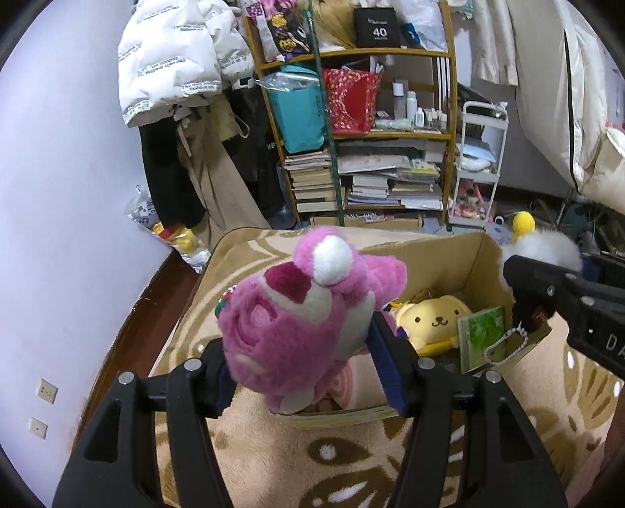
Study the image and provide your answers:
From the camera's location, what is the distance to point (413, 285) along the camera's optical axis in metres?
0.270

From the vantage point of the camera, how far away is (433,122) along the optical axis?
0.748m

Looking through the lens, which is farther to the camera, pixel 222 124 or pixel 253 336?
pixel 222 124

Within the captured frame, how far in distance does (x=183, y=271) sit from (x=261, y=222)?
51.7 cm

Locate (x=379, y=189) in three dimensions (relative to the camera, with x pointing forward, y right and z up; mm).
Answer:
(950, 292, 271)

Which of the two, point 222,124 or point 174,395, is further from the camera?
point 222,124

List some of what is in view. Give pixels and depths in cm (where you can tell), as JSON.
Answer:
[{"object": "green packet", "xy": [483, 332], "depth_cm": 18.7}, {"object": "open cardboard box", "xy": [484, 258], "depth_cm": 22.6}, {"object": "pink plush bear", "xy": [305, 313], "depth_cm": 7.7}, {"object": "white trolley", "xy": [481, 156], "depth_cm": 70.5}, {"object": "beige patterned blanket", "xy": [352, 461]}, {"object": "yellow plush", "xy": [430, 321], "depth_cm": 23.0}]

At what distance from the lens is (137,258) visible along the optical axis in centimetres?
88.6

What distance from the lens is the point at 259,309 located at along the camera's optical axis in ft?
0.251

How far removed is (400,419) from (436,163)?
973 millimetres

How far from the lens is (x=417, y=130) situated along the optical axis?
74.3cm

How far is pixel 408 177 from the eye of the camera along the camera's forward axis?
2.934ft

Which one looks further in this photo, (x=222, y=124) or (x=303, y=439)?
(x=222, y=124)

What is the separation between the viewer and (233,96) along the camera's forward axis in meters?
0.792

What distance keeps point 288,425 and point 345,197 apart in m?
0.926

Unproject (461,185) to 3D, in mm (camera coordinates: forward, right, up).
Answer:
(944, 721, 329)

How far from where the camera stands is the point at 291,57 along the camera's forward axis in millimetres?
615

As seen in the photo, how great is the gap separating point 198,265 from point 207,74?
32.98 inches
